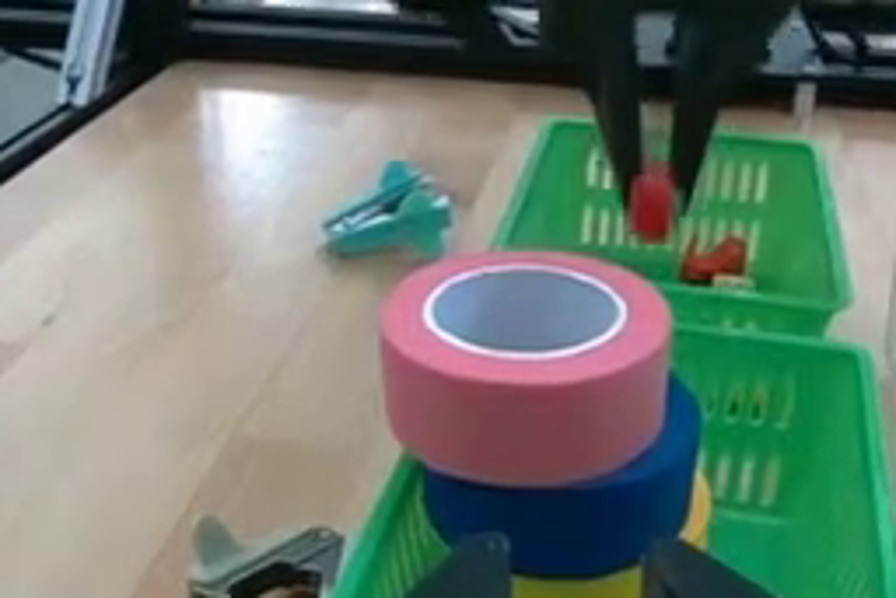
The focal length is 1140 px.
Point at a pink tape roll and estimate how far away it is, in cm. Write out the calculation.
Position in the image: (526, 330)
Endpoints: (383, 368), (666, 368)
Span in pixels = 666 - 383 = 283 px
Physical span ≈ 5.6 cm
Distance = focal length * physical span / span in pixels = 1140 * 5.6 / 283 = 22.6 cm
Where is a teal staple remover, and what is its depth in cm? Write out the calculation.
Position in the image: (400, 218)
Endpoints: (345, 207), (450, 211)
Span in pixels = sqrt((450 - 345)^2 + (211 - 207)^2) = 105 px
Physical span ≈ 4.6 cm
Distance = focal length * physical span / span in pixels = 1140 * 4.6 / 105 = 49.9 cm
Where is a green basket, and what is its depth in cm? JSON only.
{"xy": [789, 393], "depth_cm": 32.7}
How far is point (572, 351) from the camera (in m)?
0.221
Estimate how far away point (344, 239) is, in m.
0.488
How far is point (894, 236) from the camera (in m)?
0.526
